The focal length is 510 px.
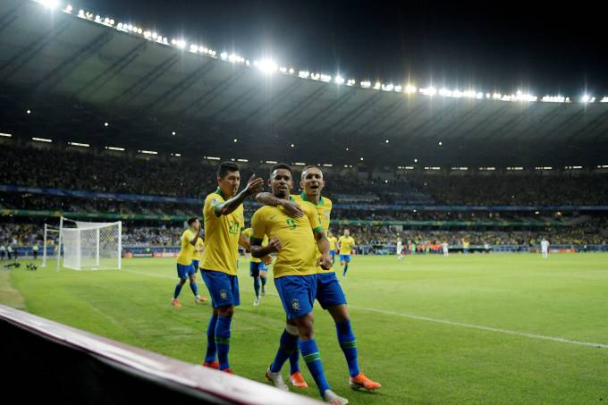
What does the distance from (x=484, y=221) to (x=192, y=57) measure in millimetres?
48844

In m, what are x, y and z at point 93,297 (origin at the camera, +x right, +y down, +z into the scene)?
(-6.30, 2.84, 15.29)

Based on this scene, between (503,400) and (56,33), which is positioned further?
(56,33)

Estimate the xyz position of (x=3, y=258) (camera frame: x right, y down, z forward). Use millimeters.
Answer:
(-22994, 4305, 39062)

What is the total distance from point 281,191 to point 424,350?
382 cm

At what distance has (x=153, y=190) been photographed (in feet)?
195

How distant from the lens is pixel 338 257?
40.9 meters

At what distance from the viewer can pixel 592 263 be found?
3388 cm

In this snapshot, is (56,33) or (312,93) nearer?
(56,33)

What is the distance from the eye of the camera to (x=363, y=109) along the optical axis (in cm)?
5941

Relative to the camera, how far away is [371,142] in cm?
6819

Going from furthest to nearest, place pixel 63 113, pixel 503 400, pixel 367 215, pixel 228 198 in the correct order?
pixel 367 215, pixel 63 113, pixel 228 198, pixel 503 400

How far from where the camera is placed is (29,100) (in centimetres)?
4575

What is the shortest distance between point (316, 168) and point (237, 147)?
60207 mm

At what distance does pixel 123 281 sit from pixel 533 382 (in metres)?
18.1

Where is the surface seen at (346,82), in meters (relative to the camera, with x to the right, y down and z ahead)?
(4.40, -12.41, 52.94)

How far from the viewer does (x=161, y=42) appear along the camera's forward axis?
40750mm

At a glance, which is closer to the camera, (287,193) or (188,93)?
(287,193)

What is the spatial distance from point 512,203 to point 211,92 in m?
48.4

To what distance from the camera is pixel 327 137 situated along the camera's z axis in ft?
213

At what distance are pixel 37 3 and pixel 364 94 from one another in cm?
3335

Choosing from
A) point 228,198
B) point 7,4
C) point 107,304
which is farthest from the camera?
point 7,4

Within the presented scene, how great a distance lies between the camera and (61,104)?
46844mm
